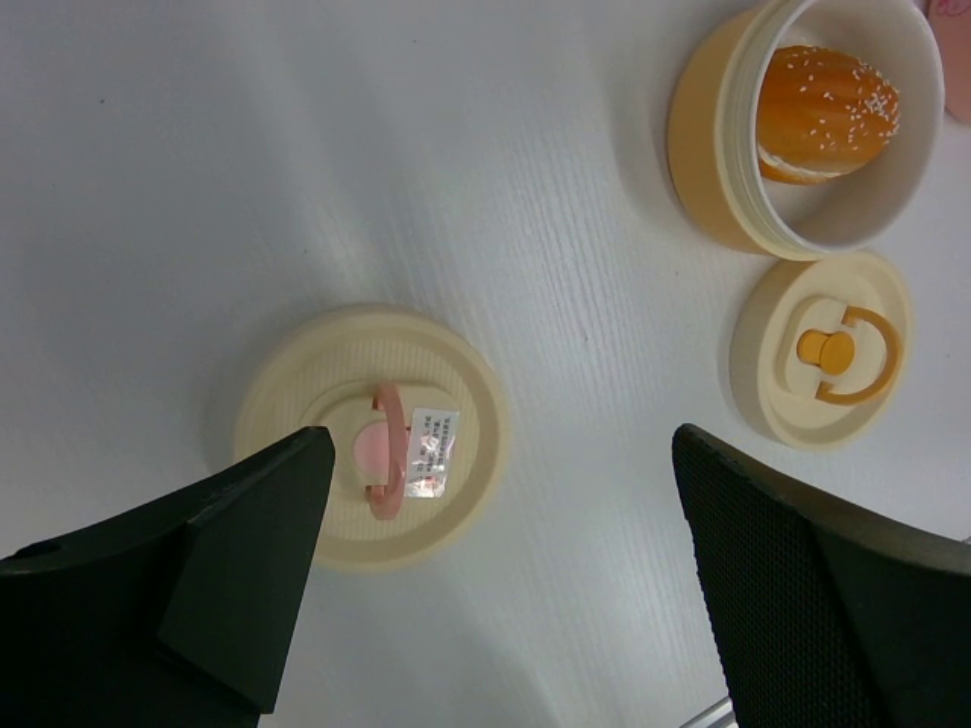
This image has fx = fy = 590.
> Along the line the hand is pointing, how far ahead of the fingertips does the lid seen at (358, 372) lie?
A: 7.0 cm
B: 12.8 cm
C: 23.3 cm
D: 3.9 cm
A
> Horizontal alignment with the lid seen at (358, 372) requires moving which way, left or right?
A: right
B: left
B
